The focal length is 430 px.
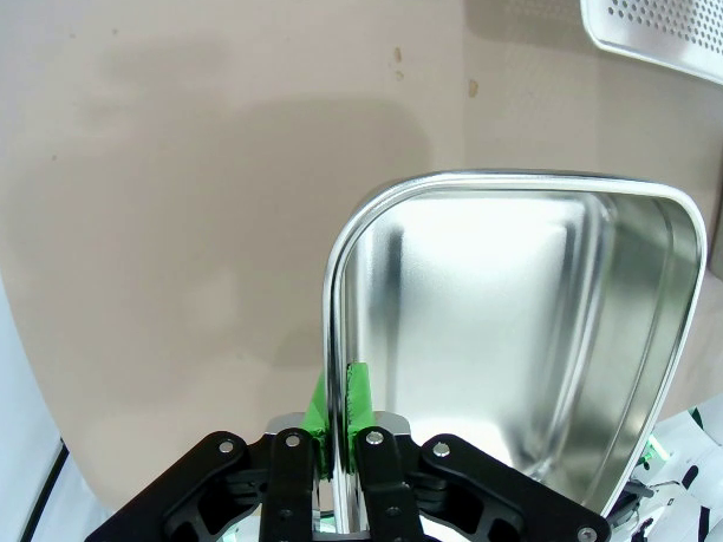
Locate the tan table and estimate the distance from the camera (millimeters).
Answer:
(167, 223), 276 millimeters

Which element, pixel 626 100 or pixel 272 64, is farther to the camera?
pixel 626 100

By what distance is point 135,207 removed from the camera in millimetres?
267

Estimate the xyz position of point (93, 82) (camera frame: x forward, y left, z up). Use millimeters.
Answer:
(230, 180, 129)

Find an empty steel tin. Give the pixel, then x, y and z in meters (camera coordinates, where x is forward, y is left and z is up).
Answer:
(508, 330), at (0.217, -0.078, -0.031)

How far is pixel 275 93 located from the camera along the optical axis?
0.850 ft

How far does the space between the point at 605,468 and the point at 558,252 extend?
0.12m

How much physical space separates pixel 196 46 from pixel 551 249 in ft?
0.81

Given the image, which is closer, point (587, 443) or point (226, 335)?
point (587, 443)

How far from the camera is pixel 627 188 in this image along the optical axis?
0.13 metres

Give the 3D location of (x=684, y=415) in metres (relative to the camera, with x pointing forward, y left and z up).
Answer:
(0.710, -0.708, -0.310)

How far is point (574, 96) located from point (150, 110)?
314mm

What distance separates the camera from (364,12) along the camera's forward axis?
0.817ft

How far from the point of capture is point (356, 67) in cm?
26.2

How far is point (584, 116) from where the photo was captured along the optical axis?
0.989 ft

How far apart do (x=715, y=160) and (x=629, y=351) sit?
34.0cm

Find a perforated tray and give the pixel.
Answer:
[673, 27]

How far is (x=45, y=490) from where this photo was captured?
113.5 cm

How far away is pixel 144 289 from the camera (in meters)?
0.29

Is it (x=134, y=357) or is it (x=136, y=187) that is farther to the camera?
(x=134, y=357)
